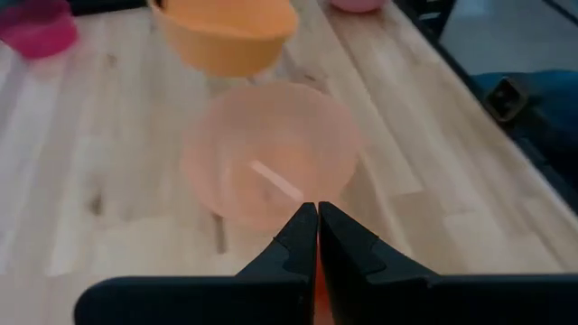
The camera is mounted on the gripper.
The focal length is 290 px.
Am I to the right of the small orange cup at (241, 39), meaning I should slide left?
yes

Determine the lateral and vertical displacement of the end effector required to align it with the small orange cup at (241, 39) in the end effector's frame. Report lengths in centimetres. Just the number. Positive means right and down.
(-5.9, -7.4)

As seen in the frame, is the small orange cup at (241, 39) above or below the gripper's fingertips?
above

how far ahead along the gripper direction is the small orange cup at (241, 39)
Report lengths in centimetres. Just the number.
20.6

